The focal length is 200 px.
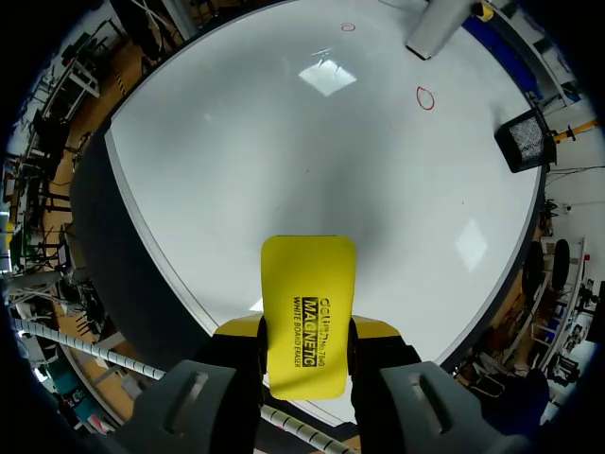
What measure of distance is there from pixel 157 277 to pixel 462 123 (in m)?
0.414

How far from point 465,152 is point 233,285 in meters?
0.301

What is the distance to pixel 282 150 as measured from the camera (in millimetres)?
168

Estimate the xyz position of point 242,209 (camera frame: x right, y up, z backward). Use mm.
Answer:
(-57, 19, -167)

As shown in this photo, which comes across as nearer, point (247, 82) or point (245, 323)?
point (245, 323)

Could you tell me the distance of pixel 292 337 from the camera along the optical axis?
97 millimetres

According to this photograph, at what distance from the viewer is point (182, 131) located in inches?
6.49

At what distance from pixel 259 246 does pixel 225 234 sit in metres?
0.033

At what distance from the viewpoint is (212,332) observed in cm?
16.5

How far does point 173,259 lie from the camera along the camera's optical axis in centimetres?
16.4

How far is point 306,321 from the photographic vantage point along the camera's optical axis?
0.097 meters

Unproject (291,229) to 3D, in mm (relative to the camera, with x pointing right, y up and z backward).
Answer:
(-13, 2, -168)

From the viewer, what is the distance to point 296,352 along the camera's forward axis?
0.096m

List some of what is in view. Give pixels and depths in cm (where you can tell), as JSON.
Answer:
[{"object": "eraser", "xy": [309, 311], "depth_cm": 9.7}, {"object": "probe", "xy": [437, 28]}]

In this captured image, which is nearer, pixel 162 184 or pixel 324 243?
pixel 324 243

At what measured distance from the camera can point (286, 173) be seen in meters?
0.168

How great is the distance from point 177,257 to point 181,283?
0.026 m
